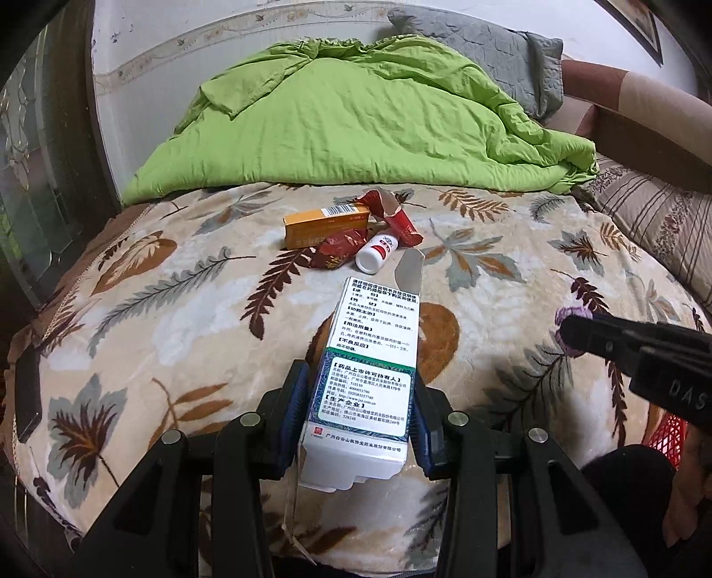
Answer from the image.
Q1. distance camera the crumpled dark red foil wrapper at (335, 255)
(in cm)
A1. 28.8cm

Q2. Camera distance of the orange cardboard carton at (326, 224)? (in cm)
A2. 31.6cm

Q3. what is distance of the torn red cardboard pack at (398, 217) to the camera
(in cm)
A3. 29.6cm

Q4. Report the point-to-point distance between the torn red cardboard pack at (398, 217) and the crumpled dark red foil wrapper at (335, 255). (in cm)
A4. 8.3cm

Q5. How do point (155, 322) and the lime green quilt at (356, 116) compare, which is closer to the camera?
A5. point (155, 322)

Q6. Report the point-to-point distance between the red label at (376, 253) and the lime green quilt at (356, 116). (in cm)
A6. 45.1cm

